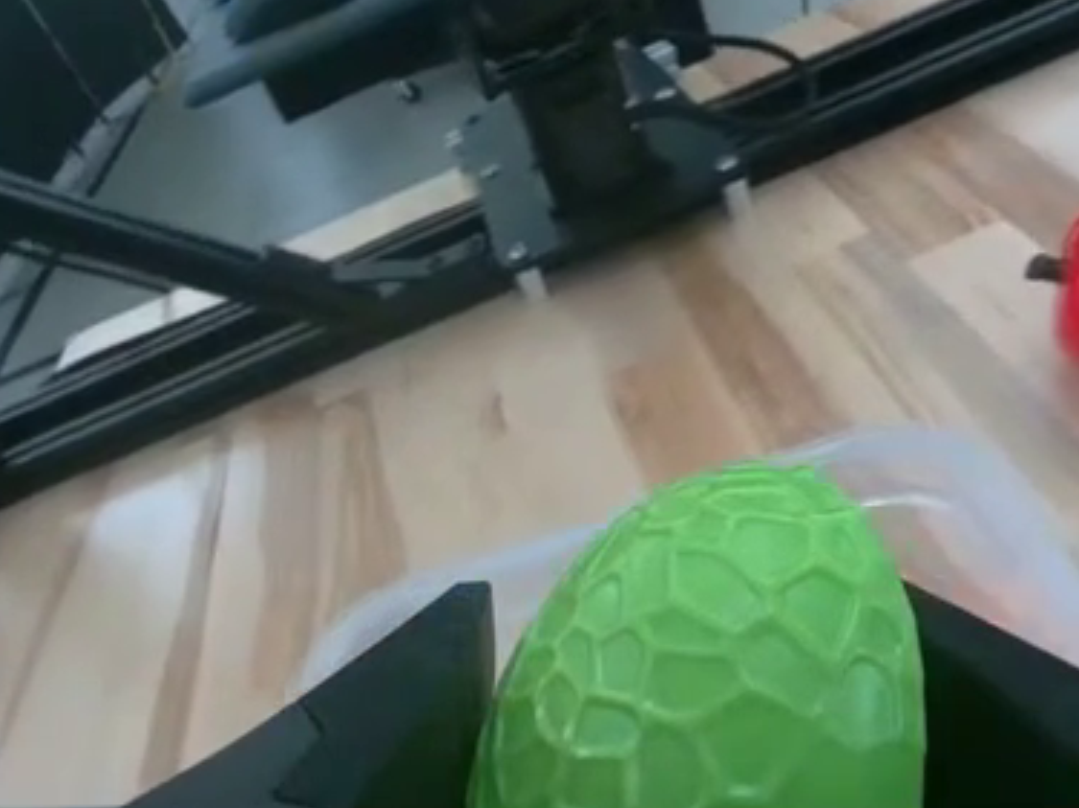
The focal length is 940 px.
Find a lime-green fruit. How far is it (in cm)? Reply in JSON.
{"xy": [694, 792], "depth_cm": 7.0}
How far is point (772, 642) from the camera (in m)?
0.074
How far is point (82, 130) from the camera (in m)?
4.125
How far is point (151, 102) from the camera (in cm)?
474.3
